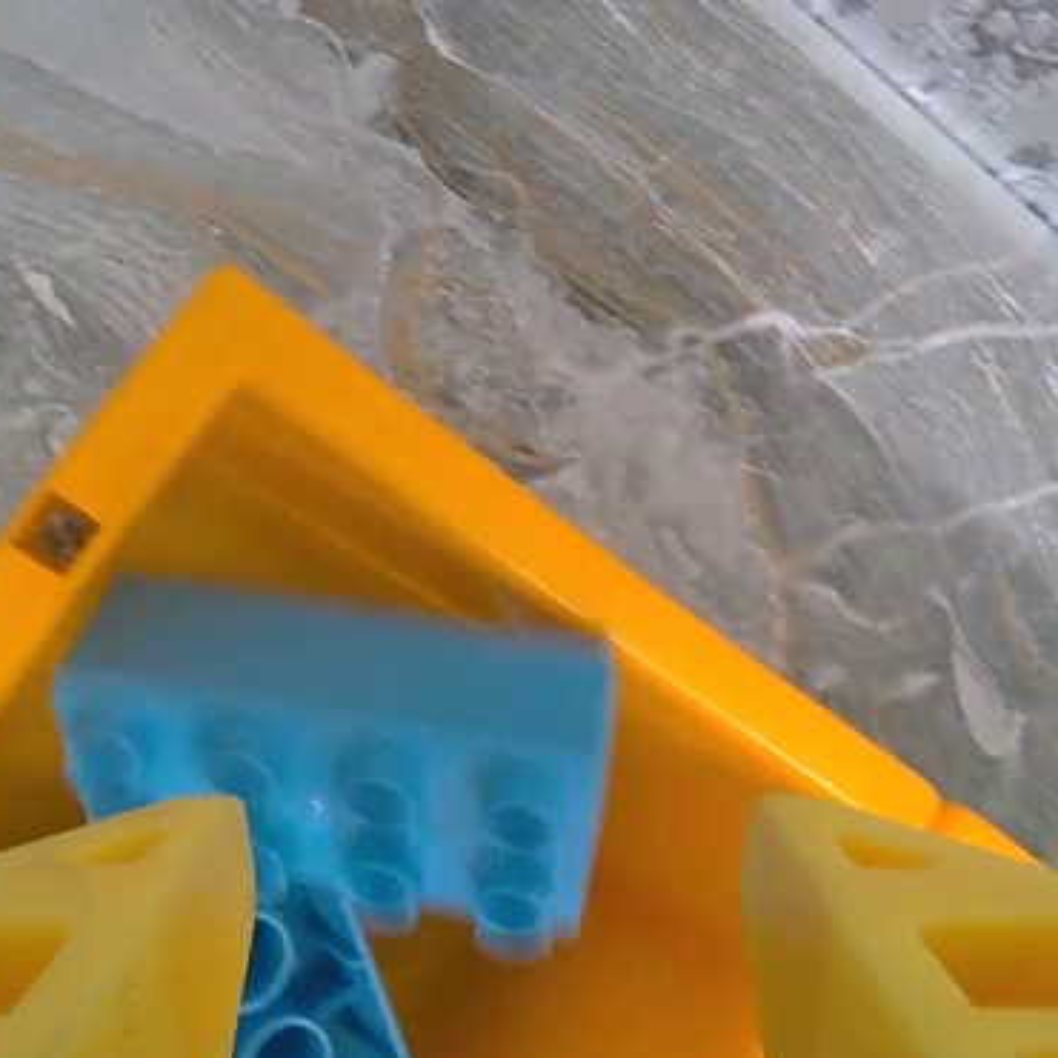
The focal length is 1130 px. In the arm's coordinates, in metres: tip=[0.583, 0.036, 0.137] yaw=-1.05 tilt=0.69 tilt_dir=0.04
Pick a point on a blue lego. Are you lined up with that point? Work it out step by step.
Blue lego: at (413, 762)
Spot straight below the gripper: (398, 804)
Gap right in the picture ≈ 0.001 m
Gap up in the picture ≈ 0.004 m
Picture right, in the arm's axes = (cos(yaw), sin(yaw)) = (cos(-1.05), sin(-1.05)) = (0.498, -0.867)
Picture up, in the arm's axes = (-sin(yaw), cos(yaw)) = (0.867, 0.498)
Move = gap right · picture right + gap up · picture up = 0.001 · (0.498, -0.867) + 0.004 · (0.867, 0.498) = (0.004, 0.001) m
New position = tip + move = (0.583, 0.036) + (0.004, 0.001) = (0.587, 0.037) m
Length of the move = √(0.004² + 0.001²) = 0.004 m
Lined up (within 0.02 m)? 0.004 < 0.02, so yes
